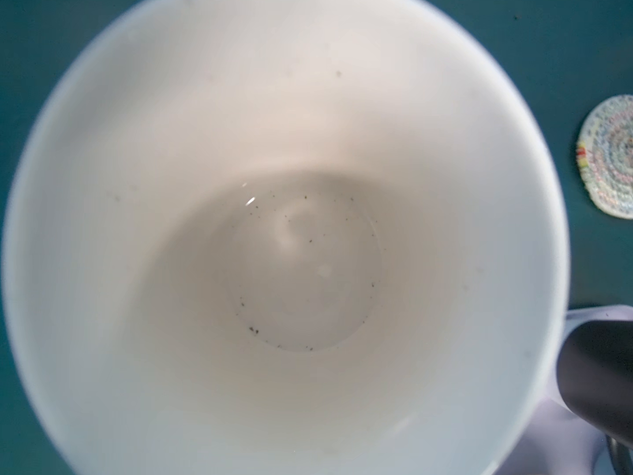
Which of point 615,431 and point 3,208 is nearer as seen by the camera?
point 615,431

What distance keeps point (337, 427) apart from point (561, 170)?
304 mm

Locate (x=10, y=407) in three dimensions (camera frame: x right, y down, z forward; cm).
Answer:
(-22.8, 11.8, 22.4)

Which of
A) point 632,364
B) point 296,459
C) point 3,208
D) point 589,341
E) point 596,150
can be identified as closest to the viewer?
point 296,459

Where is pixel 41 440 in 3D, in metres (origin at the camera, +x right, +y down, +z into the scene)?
(-0.207, 0.142, 0.222)

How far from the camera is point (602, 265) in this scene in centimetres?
25.6

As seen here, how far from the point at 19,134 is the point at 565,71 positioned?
46.2 cm

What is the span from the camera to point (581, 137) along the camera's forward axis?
262 millimetres

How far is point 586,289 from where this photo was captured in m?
0.252

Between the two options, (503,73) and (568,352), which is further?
(503,73)

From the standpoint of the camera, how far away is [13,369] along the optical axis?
0.744ft

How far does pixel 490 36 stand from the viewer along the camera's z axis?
27.3 centimetres

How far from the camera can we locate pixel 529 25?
0.276 meters

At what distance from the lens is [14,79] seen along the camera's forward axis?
0.251m

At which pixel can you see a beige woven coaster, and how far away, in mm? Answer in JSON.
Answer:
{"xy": [630, 156], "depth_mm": 262}

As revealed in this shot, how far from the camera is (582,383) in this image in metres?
0.186

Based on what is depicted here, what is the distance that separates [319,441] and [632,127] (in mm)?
375

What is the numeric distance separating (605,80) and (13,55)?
501 mm
